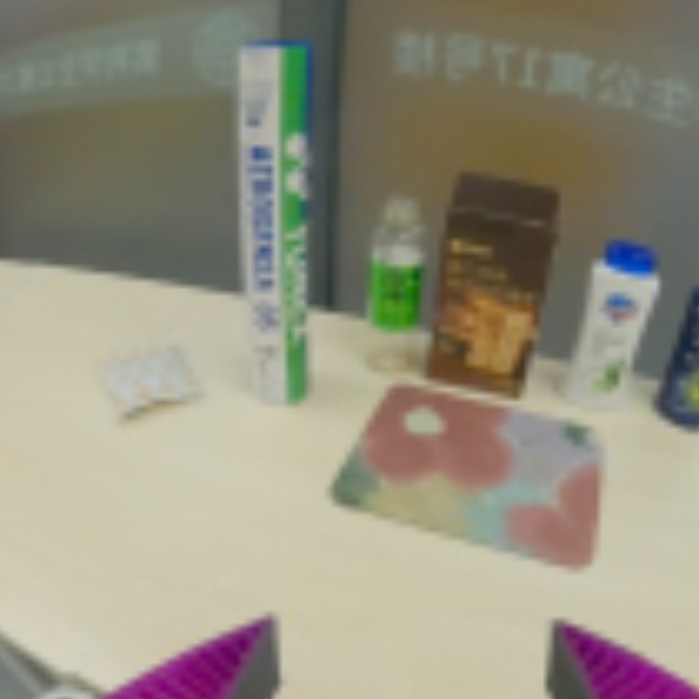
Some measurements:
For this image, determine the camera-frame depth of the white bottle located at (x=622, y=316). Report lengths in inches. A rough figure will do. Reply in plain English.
23 inches.
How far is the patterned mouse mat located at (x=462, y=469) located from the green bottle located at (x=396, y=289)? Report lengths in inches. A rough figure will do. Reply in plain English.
Close to 8 inches.
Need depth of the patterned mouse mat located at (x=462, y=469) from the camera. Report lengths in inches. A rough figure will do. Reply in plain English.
About 22 inches.
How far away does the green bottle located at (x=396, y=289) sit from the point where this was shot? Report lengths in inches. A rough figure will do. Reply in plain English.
I'd estimate 26 inches.
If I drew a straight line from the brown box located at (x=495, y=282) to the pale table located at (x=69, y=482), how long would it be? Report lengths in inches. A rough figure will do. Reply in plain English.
20 inches or so.
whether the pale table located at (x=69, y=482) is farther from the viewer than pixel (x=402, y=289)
No.
